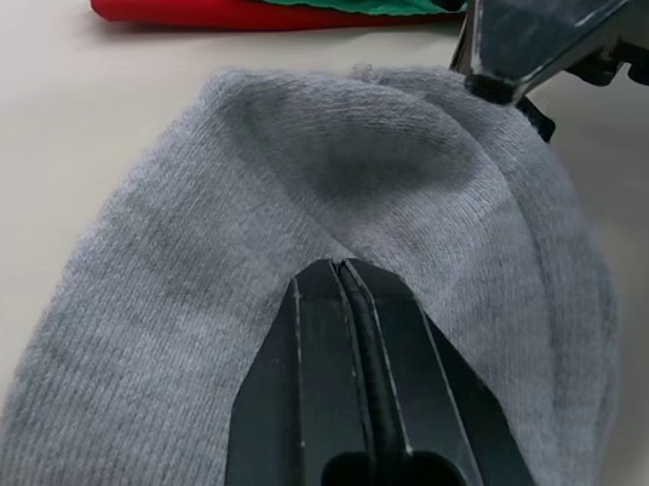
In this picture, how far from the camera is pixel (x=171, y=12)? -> Pixel (x=171, y=12) is at a depth of 24.2 centimetres.
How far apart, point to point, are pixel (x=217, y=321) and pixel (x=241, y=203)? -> Pixel (x=217, y=321) and pixel (x=241, y=203) sit about 2.3 centimetres from each other.
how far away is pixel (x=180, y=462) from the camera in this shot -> Pixel (x=180, y=462) appears at a camera distance of 7.2 centimetres.
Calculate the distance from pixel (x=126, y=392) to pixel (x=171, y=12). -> Going straight from pixel (x=126, y=392) to pixel (x=171, y=12) covers 21.1 centimetres.
